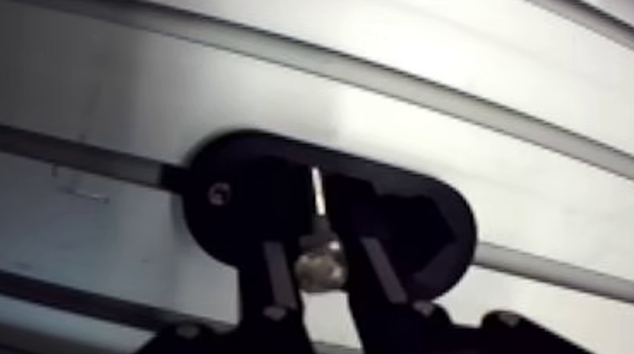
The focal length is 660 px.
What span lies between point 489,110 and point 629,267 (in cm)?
9.7

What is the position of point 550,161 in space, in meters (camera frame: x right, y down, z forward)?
(0.090, -0.006, 0.241)

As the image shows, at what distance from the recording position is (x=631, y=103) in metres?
0.245

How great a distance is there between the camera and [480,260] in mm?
248

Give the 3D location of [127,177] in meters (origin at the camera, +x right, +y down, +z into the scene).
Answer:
(-0.063, 0.000, 0.213)

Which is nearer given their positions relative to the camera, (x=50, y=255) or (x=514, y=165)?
(x=50, y=255)

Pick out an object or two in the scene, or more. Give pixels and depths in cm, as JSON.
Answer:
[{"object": "black oval plate", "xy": [233, 204], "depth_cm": 20.5}]

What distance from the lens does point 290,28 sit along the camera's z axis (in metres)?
0.211

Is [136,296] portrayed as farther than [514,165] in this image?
No

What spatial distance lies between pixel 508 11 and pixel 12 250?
0.193m

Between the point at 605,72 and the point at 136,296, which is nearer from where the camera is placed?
the point at 136,296

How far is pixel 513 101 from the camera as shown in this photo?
23.3cm

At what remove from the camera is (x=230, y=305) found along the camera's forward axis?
0.223 metres

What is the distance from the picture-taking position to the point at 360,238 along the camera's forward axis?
0.607ft

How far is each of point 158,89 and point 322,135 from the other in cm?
5.6

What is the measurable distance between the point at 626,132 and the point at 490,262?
0.078 meters

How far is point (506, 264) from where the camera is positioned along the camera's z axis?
0.251 m

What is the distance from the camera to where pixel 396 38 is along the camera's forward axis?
0.220m
